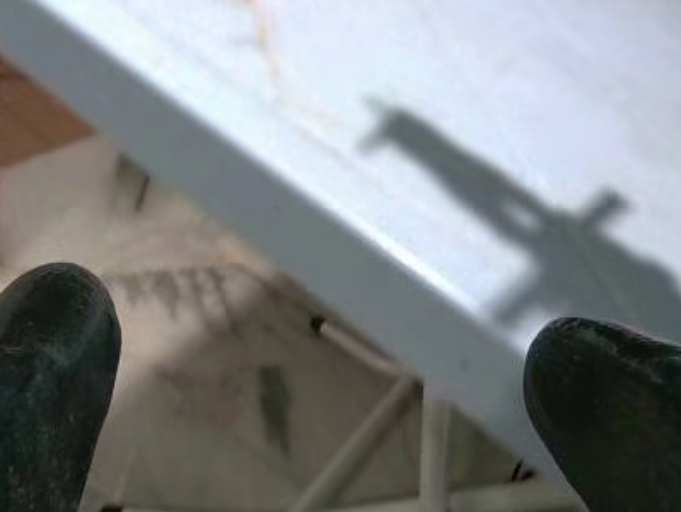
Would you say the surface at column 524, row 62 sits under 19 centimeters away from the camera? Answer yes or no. No.
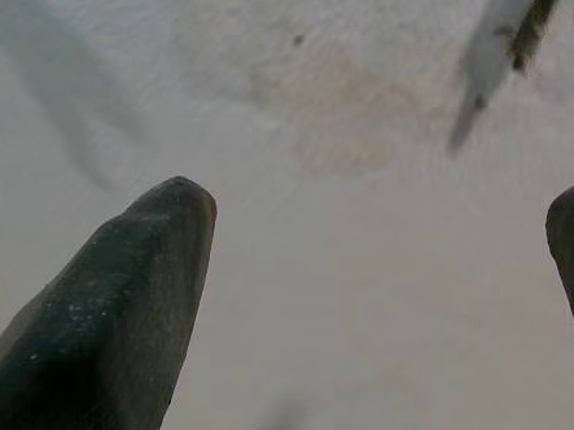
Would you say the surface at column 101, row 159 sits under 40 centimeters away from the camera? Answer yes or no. Yes.
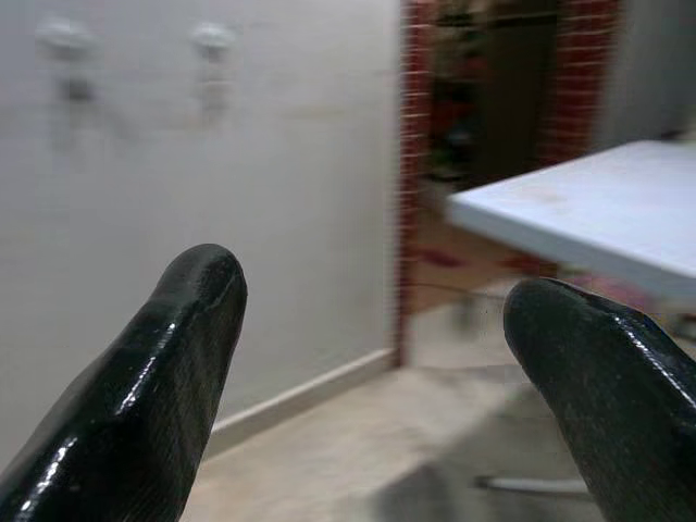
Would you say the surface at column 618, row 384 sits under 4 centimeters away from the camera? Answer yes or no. No.
